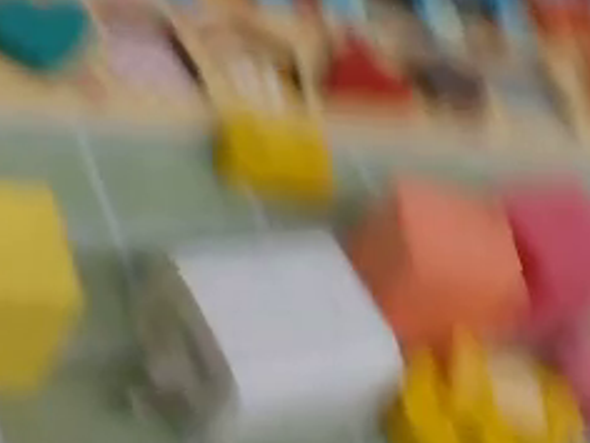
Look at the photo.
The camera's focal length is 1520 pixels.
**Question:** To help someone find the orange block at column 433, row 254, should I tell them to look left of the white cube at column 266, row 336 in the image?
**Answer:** no

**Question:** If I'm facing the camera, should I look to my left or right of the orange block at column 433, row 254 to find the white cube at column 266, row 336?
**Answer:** right

